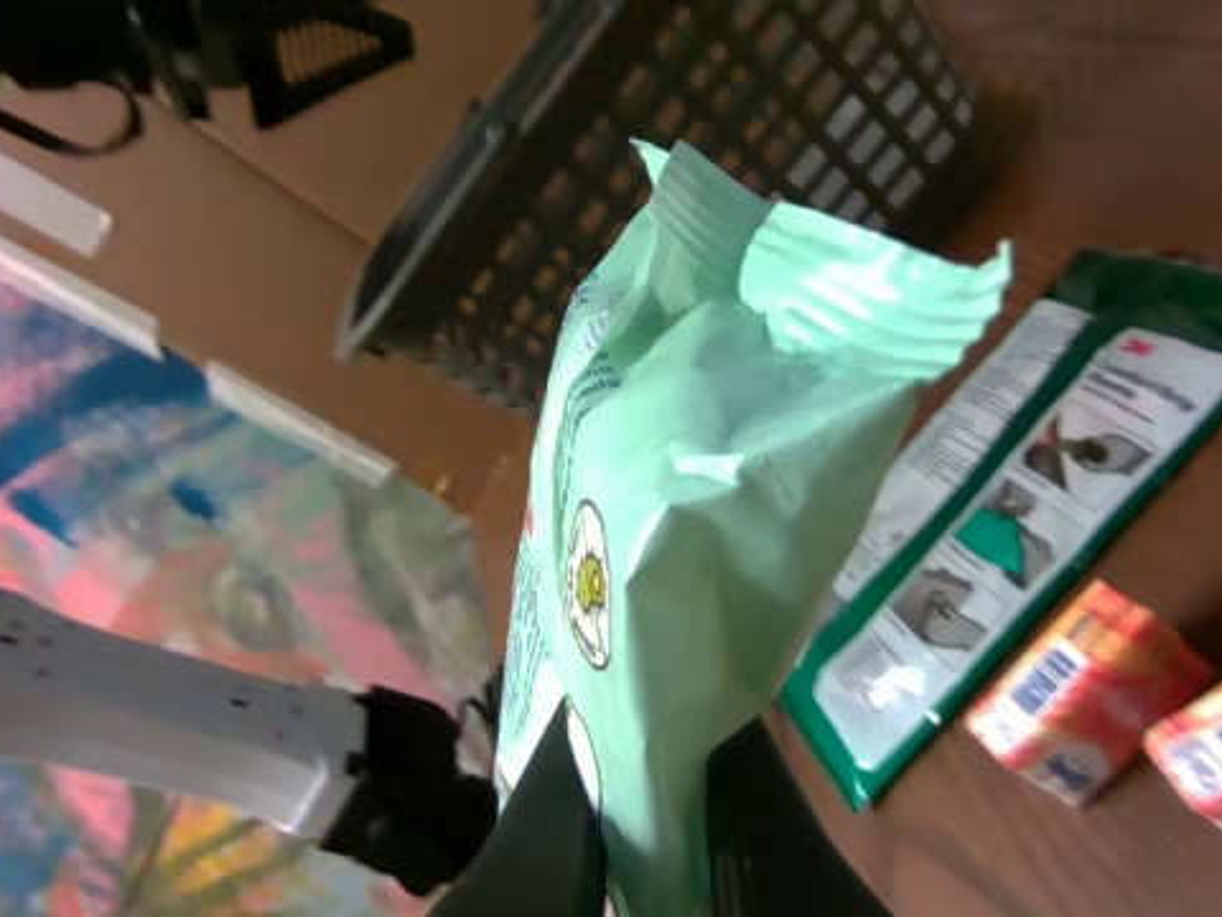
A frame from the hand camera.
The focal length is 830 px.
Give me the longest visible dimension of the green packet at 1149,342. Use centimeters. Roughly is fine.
Somewhere around 30 centimeters.
